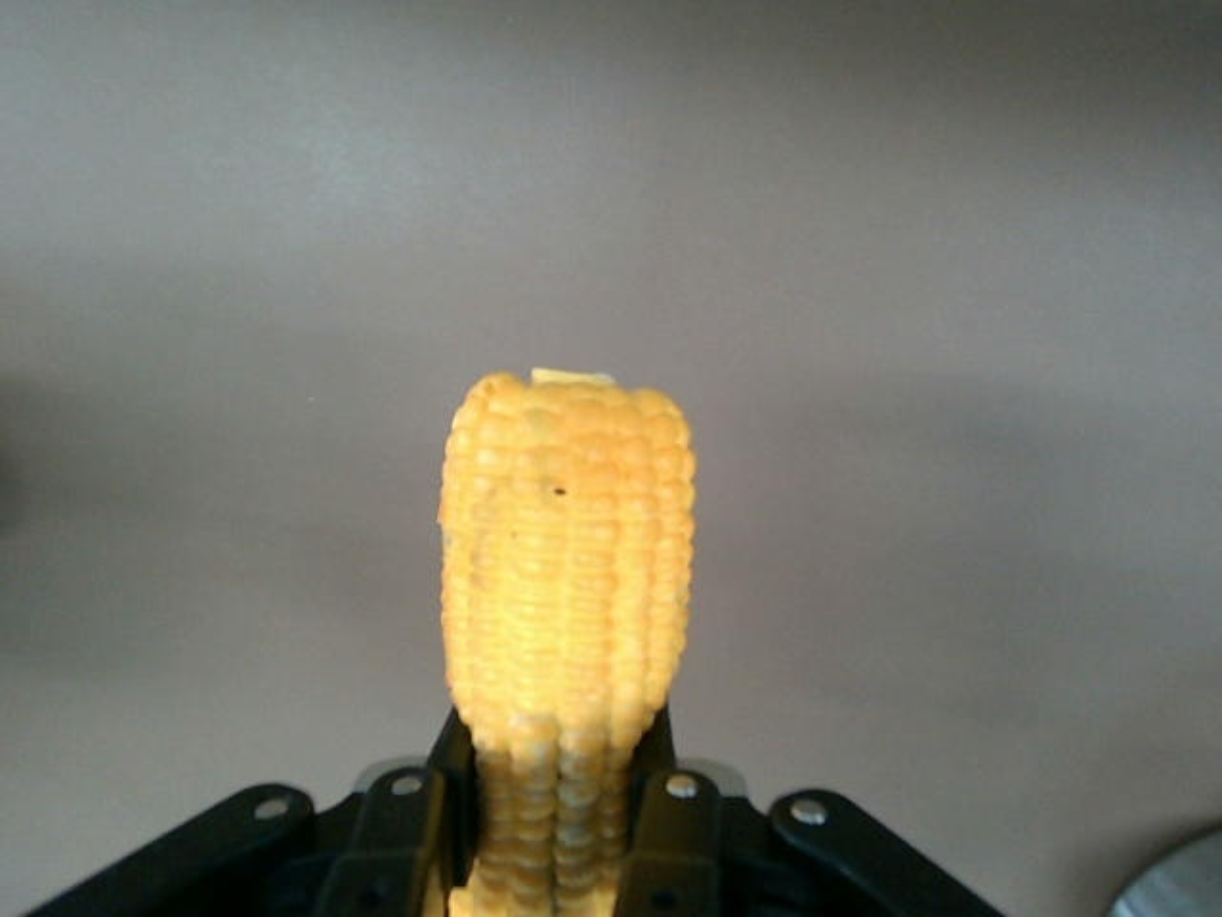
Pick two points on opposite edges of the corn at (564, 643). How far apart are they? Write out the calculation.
Actual size: about 4.1 cm
Endpoints: (443, 640), (682, 647)
Size in pixels = sqrt((682 - 443)^2 + (647 - 640)^2) = 239 px
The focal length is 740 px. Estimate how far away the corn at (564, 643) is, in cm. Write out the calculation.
Distance = focal length * actual size / size in pixels = 740 * 4.1 / 239 = 12.7 cm
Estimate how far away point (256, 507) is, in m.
0.457
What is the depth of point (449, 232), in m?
0.404
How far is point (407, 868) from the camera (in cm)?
9.2
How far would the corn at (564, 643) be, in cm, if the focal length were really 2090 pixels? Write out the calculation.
Distance = focal length * actual size / size in pixels = 2090 * 4.1 / 239 = 35.9 cm
